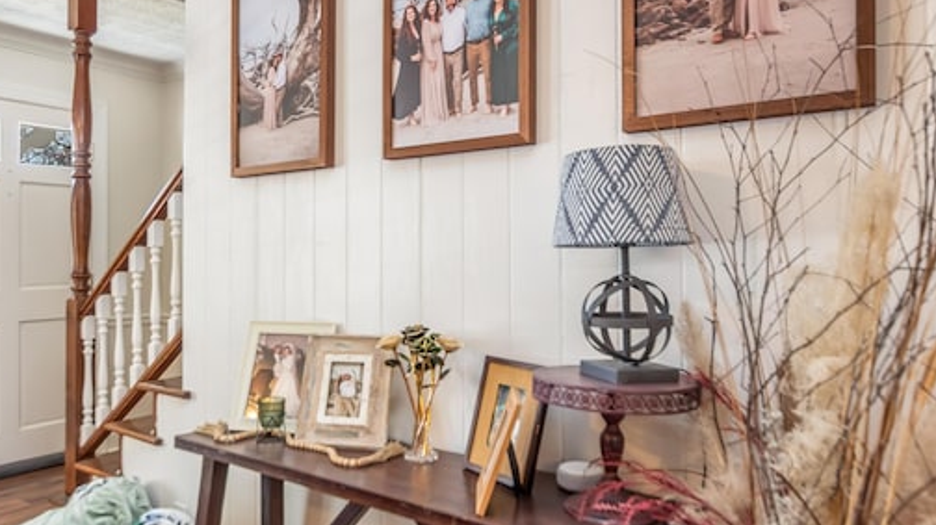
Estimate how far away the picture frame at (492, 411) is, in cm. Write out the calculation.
Edge pixels: (523, 361), (499, 482)
Actual span ≈ 27.1 cm
Span in the image = √((523 - 499)² + (482 - 361)²) = 123 px
Focal length ≈ 680 px
Distance from the camera = focal length · actual span / span in the image = 680 · 27.1 / 123 = 149.8 cm
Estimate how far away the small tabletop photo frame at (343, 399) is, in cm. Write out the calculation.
Edge pixels: (343, 334), (343, 448)
Actual span ≈ 29.6 cm
Span in the image = 448 - 334 = 114 px
Distance from the camera = focal length · actual span / span in the image = 680 · 29.6 / 114 = 176.6 cm
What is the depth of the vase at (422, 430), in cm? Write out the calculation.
Edge pixels: (419, 389), (421, 464)
Actual span ≈ 17.9 cm
Span in the image = √((421 - 419)² + (464 - 389)²) = 75 px
Distance from the camera = focal length · actual span / span in the image = 680 · 17.9 / 75 = 162.3 cm
